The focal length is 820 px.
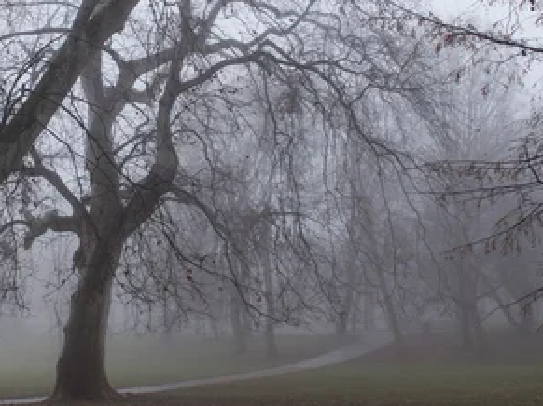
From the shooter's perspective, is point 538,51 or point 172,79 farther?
point 172,79

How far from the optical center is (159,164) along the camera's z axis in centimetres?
1509

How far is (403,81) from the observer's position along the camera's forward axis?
44.9ft

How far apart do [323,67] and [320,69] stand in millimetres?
258

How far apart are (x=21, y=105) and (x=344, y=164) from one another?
5009 millimetres

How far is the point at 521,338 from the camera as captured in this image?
42.6 metres

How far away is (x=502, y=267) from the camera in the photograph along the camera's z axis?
40.6m

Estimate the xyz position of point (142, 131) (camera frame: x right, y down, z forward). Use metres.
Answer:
(-2.42, -1.35, 15.23)

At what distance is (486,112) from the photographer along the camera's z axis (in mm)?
36154

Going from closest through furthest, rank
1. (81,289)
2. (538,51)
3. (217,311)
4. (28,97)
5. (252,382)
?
1. (538,51)
2. (28,97)
3. (81,289)
4. (252,382)
5. (217,311)

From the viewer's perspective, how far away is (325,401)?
18.2m

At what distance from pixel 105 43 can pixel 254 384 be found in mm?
16706

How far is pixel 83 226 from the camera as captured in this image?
17.2 metres

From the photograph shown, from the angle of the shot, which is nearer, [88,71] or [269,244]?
[269,244]

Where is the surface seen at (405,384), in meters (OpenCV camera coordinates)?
(3.95, 5.42, 25.76)

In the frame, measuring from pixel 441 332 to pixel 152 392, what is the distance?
30.9 m

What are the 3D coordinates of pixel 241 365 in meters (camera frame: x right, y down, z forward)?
(-1.56, 8.15, 41.89)

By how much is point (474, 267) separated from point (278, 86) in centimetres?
2457

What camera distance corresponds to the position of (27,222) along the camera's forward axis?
13.9 m

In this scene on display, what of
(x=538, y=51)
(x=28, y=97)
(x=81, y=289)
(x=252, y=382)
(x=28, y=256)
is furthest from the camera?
(x=252, y=382)

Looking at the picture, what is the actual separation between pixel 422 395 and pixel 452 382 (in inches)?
259

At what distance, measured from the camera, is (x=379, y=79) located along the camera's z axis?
13.3 m

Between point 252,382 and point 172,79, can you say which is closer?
point 172,79
